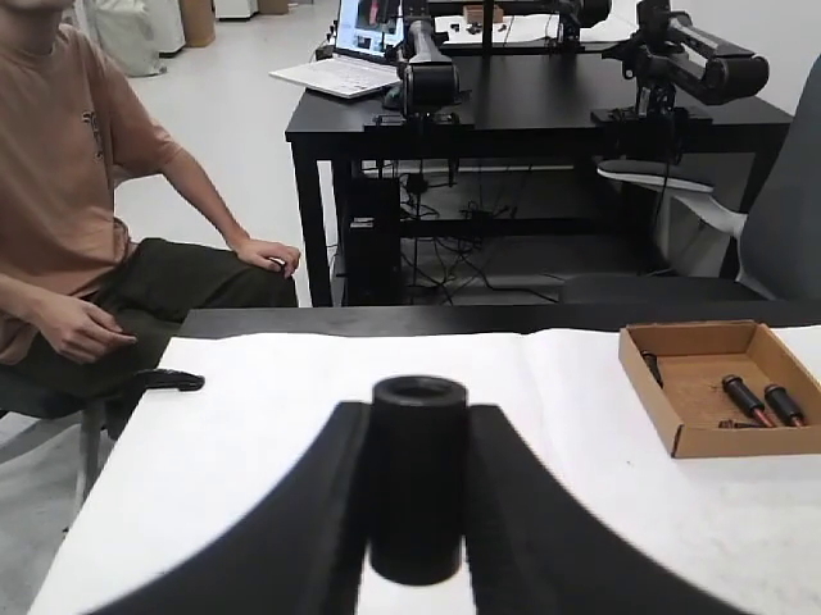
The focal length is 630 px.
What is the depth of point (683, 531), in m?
0.515
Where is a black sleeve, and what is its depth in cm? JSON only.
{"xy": [417, 492], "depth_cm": 10.7}
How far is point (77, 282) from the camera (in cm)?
122.2
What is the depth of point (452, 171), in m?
1.534
